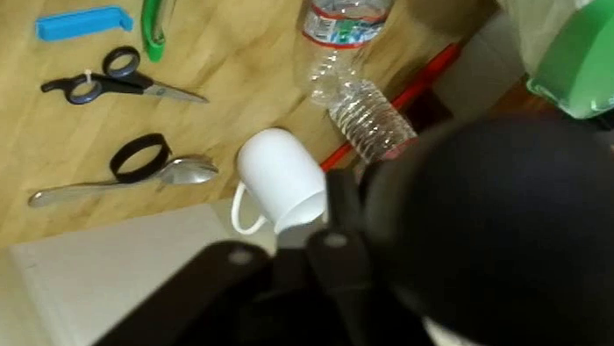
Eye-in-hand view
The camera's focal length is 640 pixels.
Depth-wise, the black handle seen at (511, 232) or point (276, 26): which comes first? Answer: the black handle seen at (511, 232)
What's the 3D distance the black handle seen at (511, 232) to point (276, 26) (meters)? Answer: 0.501 meters
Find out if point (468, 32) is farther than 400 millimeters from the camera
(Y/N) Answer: Y
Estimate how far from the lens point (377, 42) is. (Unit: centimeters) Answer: 69.7 centimeters
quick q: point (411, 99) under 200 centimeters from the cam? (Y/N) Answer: Y
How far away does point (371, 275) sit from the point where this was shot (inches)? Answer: 4.3 inches
